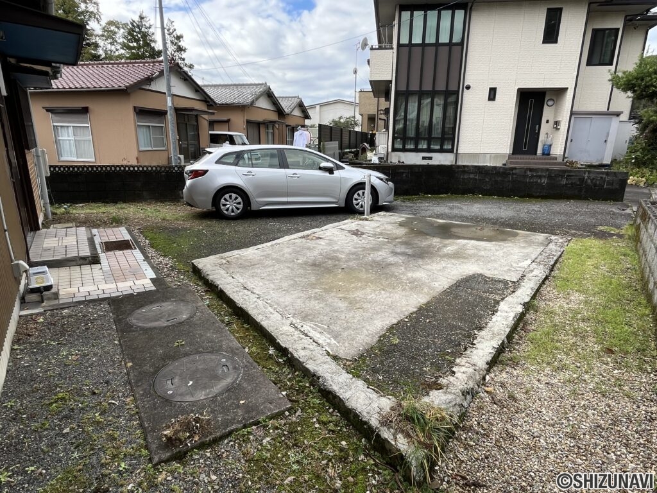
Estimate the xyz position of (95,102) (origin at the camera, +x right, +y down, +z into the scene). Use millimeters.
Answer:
(-9071, -5618, 14852)

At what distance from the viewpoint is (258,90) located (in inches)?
1000

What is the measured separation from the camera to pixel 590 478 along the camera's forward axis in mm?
1885

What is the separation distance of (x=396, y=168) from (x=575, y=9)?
10.4 meters

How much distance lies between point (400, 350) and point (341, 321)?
59cm

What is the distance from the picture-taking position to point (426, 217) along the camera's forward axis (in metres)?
7.62

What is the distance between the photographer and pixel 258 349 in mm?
2955

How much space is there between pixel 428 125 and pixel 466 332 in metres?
14.1

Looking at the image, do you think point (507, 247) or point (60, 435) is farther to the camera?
point (507, 247)

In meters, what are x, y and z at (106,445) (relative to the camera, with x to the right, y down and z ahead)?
(-1.18, 1.06, 2.02)

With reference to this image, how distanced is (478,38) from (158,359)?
1634 centimetres

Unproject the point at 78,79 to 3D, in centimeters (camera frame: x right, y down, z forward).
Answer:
(-989, -659, 1507)

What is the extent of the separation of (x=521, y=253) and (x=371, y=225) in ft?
8.13

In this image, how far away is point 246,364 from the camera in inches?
107

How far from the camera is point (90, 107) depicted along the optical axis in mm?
14852

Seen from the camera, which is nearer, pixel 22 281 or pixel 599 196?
pixel 22 281

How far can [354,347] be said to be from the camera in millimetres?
2873

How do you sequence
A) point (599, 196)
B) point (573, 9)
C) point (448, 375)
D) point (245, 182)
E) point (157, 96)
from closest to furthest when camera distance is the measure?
point (448, 375), point (245, 182), point (599, 196), point (573, 9), point (157, 96)

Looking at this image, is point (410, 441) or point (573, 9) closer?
point (410, 441)

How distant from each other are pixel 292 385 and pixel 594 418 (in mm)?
1838

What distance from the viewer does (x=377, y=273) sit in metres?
4.37

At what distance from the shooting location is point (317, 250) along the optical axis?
17.3 ft

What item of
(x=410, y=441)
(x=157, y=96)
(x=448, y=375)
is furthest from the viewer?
(x=157, y=96)
